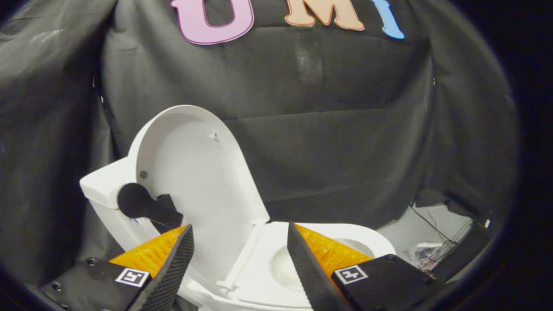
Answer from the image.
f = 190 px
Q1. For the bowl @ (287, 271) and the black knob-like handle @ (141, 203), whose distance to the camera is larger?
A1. I'd go with the bowl.

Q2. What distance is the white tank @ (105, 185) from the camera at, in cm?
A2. About 17.9cm.

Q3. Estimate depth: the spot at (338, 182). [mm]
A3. 812mm.

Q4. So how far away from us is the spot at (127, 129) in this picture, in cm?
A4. Somewhere near 54.6cm.

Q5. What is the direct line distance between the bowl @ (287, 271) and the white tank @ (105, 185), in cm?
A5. Somewhere around 46.4cm.

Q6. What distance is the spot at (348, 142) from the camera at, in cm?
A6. 75.7cm from the camera.

